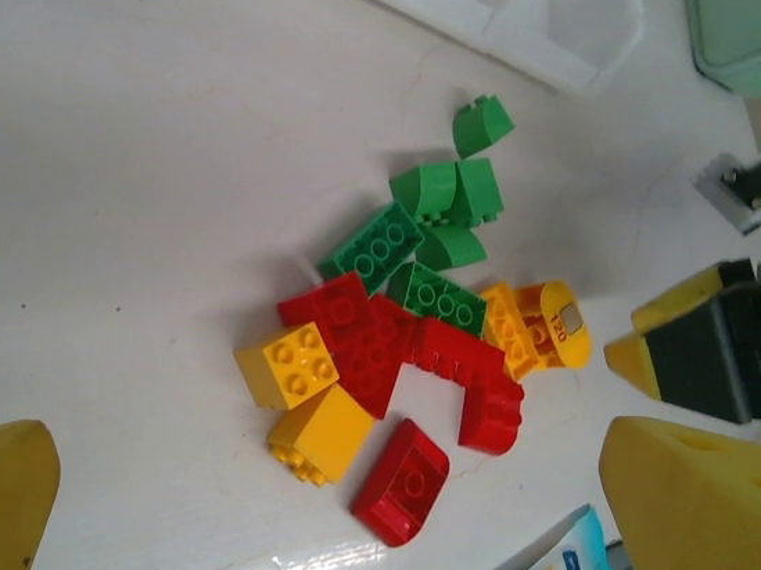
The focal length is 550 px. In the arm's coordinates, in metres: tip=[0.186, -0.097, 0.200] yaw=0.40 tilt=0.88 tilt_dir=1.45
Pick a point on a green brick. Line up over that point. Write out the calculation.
Green brick: pixel (481, 124)
Spot straight below the gripper: (117, 421)
Error right in the picture ≈ 0.218 m
Error up in the picture ≈ 0.192 m
Picture right, in the arm's axes = (cos(yaw), sin(yaw)) = (cos(0.40), sin(0.40)) = (0.921, 0.389)
Picture up, in the arm's axes = (-sin(yaw), cos(yaw)) = (-0.389, 0.921)
Move = error right · picture right + error up · picture up = 0.218 · (0.921, 0.389) + 0.192 · (-0.389, 0.921) = (0.126, 0.262) m
New position = tip + move = (0.186, -0.097) + (0.126, 0.262) = (0.312, 0.165) m
Distance to move = √(0.126² + 0.262²) = 0.291 m
Already lined up (within 0.02 m)? 0.291 ≥ 0.02, so no
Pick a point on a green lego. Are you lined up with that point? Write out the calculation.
Green lego: pixel (417, 287)
Spot straight below the gripper: (117, 421)
Error right in the picture ≈ 0.162 m
Error up in the picture ≈ 0.074 m
Picture right, in the arm's axes = (cos(yaw), sin(yaw)) = (cos(0.40), sin(0.40)) = (0.921, 0.389)
Picture up, in the arm's axes = (-sin(yaw), cos(yaw)) = (-0.389, 0.921)
Move = error right · picture right + error up · picture up = 0.162 · (0.921, 0.389) + 0.074 · (-0.389, 0.921) = (0.120, 0.131) m
New position = tip + move = (0.186, -0.097) + (0.120, 0.131) = (0.306, 0.034) m
Distance to move = √(0.120² + 0.131²) = 0.178 m
Lined up (within 0.02 m)? 0.178 ≥ 0.02, so no
